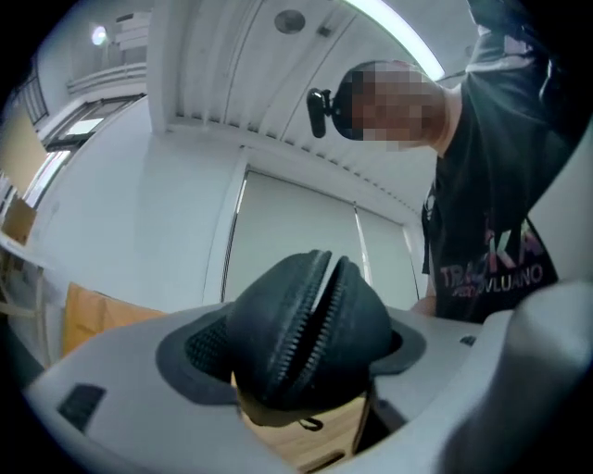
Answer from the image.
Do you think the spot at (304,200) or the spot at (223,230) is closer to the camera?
spot at (223,230)
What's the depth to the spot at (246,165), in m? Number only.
1.34
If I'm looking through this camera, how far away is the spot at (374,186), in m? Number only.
2.16
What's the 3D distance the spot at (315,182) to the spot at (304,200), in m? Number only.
0.38
